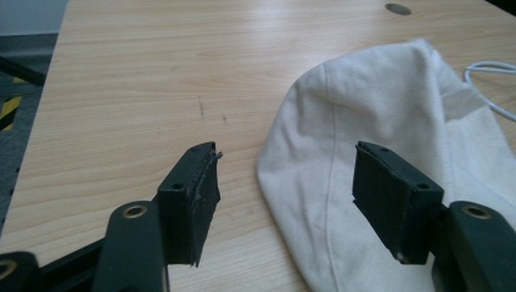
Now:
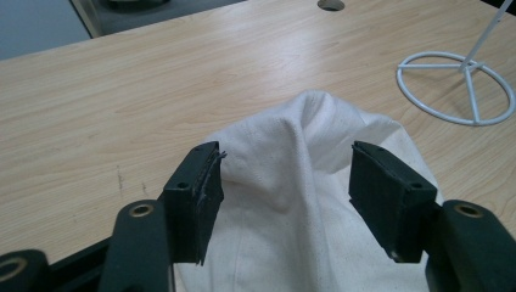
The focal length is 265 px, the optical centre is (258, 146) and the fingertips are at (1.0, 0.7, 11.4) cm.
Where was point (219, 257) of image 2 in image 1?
[308, 180]
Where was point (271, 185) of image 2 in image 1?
[383, 112]
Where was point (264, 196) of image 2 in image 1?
[370, 123]
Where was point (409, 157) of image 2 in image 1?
[491, 133]
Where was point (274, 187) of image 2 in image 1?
[385, 115]
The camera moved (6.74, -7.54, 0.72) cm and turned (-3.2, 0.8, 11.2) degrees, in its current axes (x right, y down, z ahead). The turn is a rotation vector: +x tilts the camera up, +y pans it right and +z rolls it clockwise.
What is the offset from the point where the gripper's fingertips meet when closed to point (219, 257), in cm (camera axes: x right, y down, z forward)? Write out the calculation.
Same point in image 1: (308, 180)
Lens distortion: small
With the camera's turn undone = (308, 180) rotated by (3.2, -0.8, -11.2) degrees = (308, 155)
Disparity in y = 155 − 257 = -102 px
Pixels from centre = 155 − 146 = 9 px
Depth = (focal length × move down − pixels from centre × move ahead) ÷ disparity = (265 × (-7.54) − 9 × 0.72) ÷ (-102) = (-1998.1 − 6.48) ÷ (-102) = -2004.58 ÷ (-102) = 19.7 cm
Right of the camera = (x − centre x) × depth ÷ focal length = (219 − 258) × 19.7 ÷ 265 = -2.9 cm
Down from the camera = (y − centre y) × depth ÷ focal length = (257 − 146) × 19.7 ÷ 265 = 8.3 cm
Offset = (right, down, depth) − fingertips = (-2.9, 8.3, 19.7) − (1.0, 0.7, 11.4) = (-3.9, 7.6, 8.3) cm
Would closing now pinch that exact spot? no
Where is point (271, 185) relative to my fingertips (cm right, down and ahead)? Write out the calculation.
Same point in image 1: (383, 112)
Lens distortion: small
With the camera's turn undone = (383, 112) rotated by (3.2, -0.8, -11.2) degrees = (369, 74)
Disparity in y = 74 − 185 = -111 px
Pixels from centre = 74 − 146 = -72 px
Depth = (focal length × move down − pixels from centre × move ahead) ÷ disparity = (265 × (-7.54) − (-72) × 0.72) ÷ (-111) = (-1998.1 − (-51.84)) ÷ (-111) = -1946.26 ÷ (-111) = 17.5 cm
Right of the camera = (x − centre x) × depth ÷ focal length = (271 − 258) × 17.5 ÷ 265 = 0.9 cm
Down from the camera = (y − centre y) × depth ÷ focal length = (185 − 146) × 17.5 ÷ 265 = 2.6 cm
Offset = (right, down, depth) − fingertips = (0.9, 2.6, 17.5) − (1.0, 0.7, 11.4) = (-0.1, 1.9, 6.1) cm
Would closing now pinch that exact spot? no
